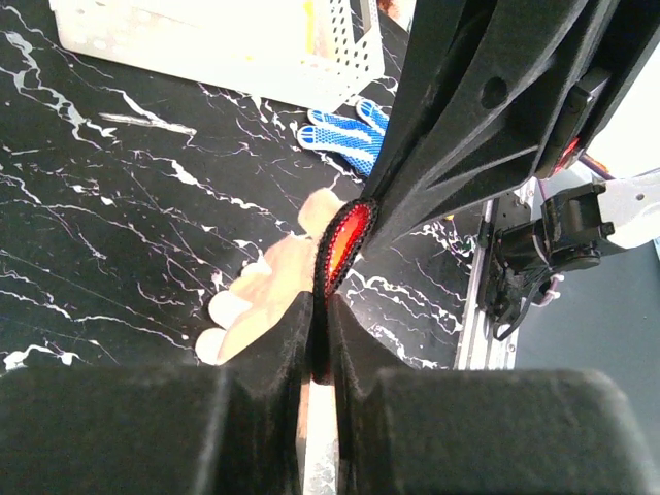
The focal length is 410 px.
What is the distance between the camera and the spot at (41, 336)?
28.4cm.
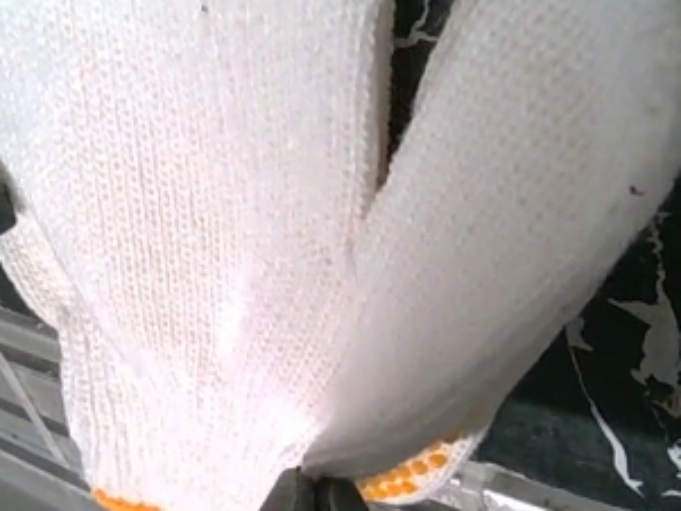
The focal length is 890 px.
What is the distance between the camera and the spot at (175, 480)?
18.1cm.
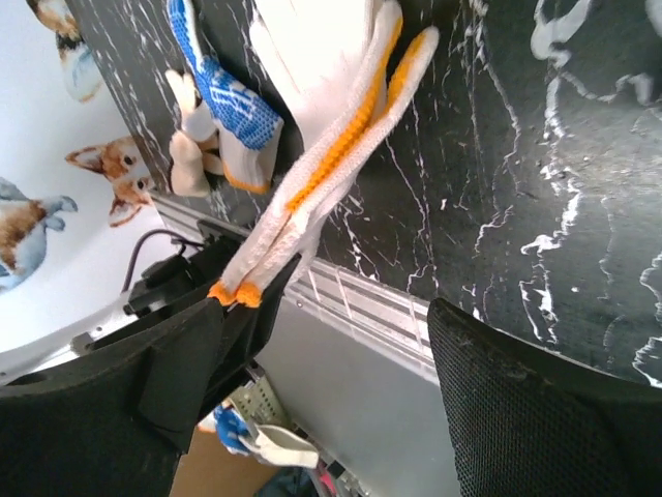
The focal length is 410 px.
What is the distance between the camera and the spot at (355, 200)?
31.7cm.
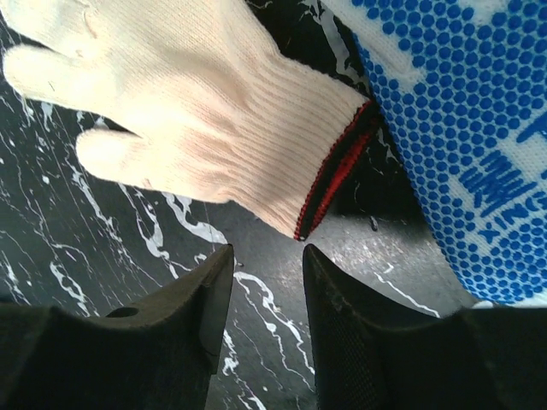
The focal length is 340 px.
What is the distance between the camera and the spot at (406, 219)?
14.7cm.
